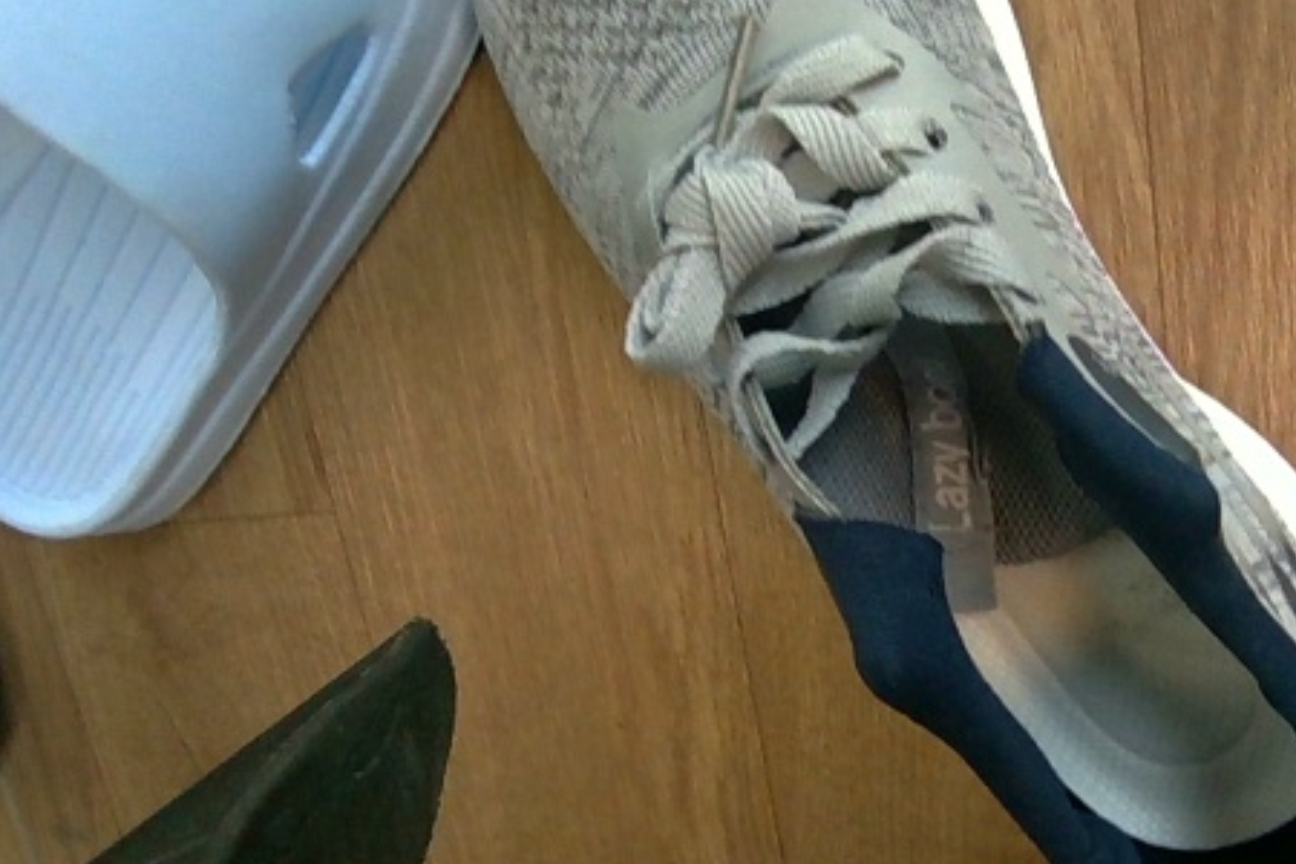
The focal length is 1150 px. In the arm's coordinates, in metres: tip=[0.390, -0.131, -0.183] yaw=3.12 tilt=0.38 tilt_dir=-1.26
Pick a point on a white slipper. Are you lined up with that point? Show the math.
White slipper: at (182, 24)
Going straight down, the gripper lands at: (926, 434)
Gap right in the picture ~ -0.143 m
Gap up in the picture ~ 0.074 m
Picture right, in the arm's axes = (cos(yaw), sin(yaw)) = (cos(3.12), sin(3.12)) = (-1.000, 0.022)
Picture up, in the arm's axes = (-sin(yaw), cos(yaw)) = (-0.022, -1.000)
Move = gap right * picture right + gap up * picture up = -0.143 * (-1.000, 0.022) + 0.074 * (-0.022, -1.000) = (0.141, -0.077) m
New position = tip + move = (0.390, -0.131) + (0.141, -0.077) = (0.531, -0.208) m
Length of the move = sqrt(0.141**2 + (-0.077)**2) = 0.161 m
Lined up (within 0.02 m)? 0.161 >= 0.02, so no
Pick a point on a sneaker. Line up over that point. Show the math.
Sneaker: at (753, 30)
Going straight down, the gripper lands at: (926, 434)
Gap right in the picture ~ -0.028 m
Gap up in the picture ~ 0.068 m
Picture right, in the arm's axes = (cos(yaw), sin(yaw)) = (cos(3.12), sin(3.12)) = (-1.000, 0.022)
Picture up, in the arm's axes = (-sin(yaw), cos(yaw)) = (-0.022, -1.000)
Move = gap right * picture right + gap up * picture up = -0.028 * (-1.000, 0.022) + 0.068 * (-0.022, -1.000) = (0.027, -0.069) m
New position = tip + move = (0.390, -0.131) + (0.027, -0.069) = (0.417, -0.200) m
Length of the move = sqrt(0.027**2 + (-0.069)**2) = 0.074 m
Already lined up (within 0.02 m)? 0.074 >= 0.02, so no
